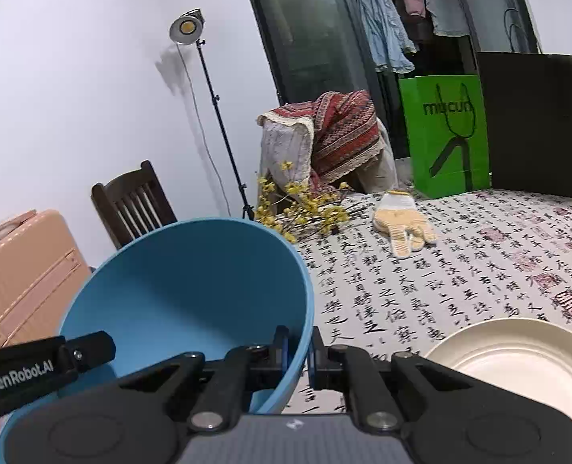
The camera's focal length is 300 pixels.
Please report the distance between the lens and the point at (140,342).
Answer:
16.7 cm.
camera to the point at (315,66) distance pls
Answer:
182.3 cm.
What's the distance to the blue bowl seen at (183,294) from the camera position?
Answer:
18.7 cm.
Can you tell how far the tablecloth seen at (474,270) is from the camera?
Answer:
34.8 cm.
From this vantage point, how far off is the point at (205,183)?
Answer:
189.8 cm.
Is the point at (316,89) farther from the camera than the point at (526,283)? (yes/no)
Answer:
Yes.
How far is the blue bowl seen at (183,294) away from the tablecloth seen at (474,270)?
Answer:
36.5 cm.
